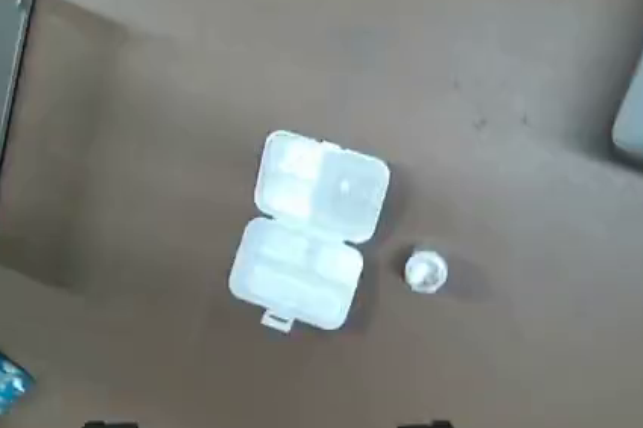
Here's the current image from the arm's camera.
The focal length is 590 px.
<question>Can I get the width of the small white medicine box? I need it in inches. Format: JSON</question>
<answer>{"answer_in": 3.9}</answer>
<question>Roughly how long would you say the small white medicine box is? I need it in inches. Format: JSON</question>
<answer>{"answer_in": 6.4}</answer>
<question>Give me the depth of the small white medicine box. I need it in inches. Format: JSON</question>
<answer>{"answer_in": 19.6}</answer>
